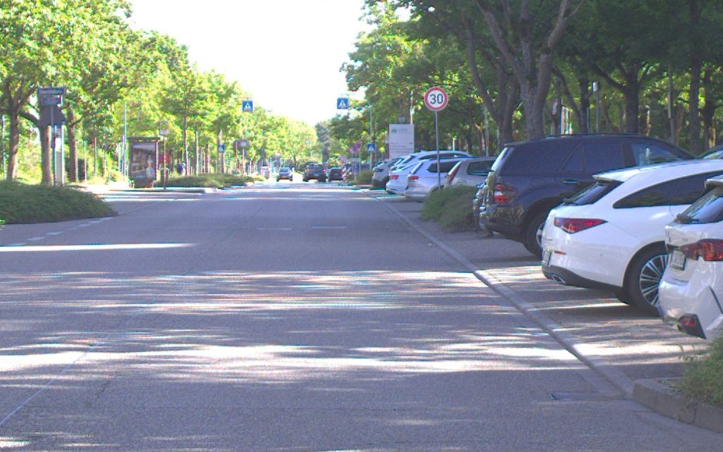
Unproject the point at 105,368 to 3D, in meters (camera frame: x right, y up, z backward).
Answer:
(-1.88, -1.04, -17.74)

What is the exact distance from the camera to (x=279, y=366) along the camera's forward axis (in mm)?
18118

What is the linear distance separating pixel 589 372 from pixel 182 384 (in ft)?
10.5

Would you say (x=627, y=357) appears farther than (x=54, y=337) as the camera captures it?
No

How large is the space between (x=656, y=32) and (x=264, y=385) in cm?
4273

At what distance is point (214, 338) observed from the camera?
20.8m

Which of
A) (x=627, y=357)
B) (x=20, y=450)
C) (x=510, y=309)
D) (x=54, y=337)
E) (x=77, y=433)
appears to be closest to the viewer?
(x=20, y=450)

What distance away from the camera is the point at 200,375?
17310mm

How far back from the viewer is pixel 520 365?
60.3ft

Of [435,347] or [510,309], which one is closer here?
[435,347]

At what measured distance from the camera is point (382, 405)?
15.4 m

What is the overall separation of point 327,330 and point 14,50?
176 feet

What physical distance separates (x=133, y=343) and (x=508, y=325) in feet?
14.1

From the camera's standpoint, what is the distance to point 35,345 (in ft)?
65.6

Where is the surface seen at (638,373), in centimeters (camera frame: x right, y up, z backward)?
(202, -107, -1770)

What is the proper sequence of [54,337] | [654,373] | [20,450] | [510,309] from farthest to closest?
1. [510,309]
2. [54,337]
3. [654,373]
4. [20,450]

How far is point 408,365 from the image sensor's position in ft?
59.9

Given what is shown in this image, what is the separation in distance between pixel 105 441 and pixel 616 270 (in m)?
9.91

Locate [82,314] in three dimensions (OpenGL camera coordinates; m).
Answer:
(-2.76, -0.87, -23.94)

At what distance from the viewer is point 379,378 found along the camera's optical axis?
685 inches

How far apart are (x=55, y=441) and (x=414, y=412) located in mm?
2647

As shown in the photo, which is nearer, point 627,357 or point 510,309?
point 627,357

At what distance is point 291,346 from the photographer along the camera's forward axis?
788 inches
